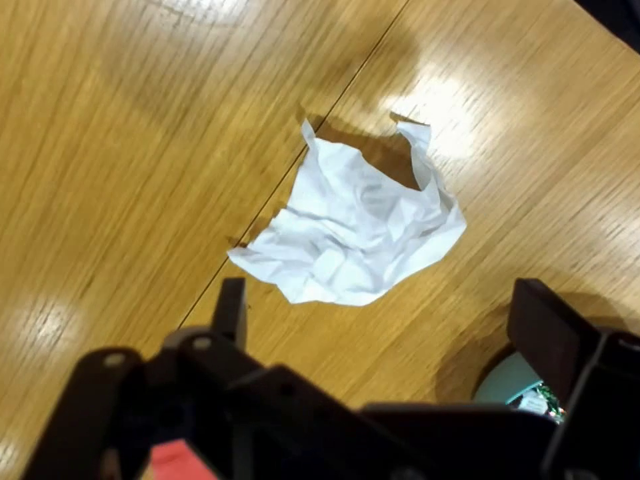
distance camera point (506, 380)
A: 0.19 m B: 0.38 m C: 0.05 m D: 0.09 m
B
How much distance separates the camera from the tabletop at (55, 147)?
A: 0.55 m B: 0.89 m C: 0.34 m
C
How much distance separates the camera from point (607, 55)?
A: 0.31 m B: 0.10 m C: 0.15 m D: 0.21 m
A
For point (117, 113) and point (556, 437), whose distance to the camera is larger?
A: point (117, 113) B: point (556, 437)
A
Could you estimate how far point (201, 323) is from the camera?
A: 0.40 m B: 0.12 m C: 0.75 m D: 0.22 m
A
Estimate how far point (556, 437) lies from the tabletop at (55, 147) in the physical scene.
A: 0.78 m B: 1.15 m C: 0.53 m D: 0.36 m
D
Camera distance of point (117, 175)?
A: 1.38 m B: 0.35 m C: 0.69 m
B
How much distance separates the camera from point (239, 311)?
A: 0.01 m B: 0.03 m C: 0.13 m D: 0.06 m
C
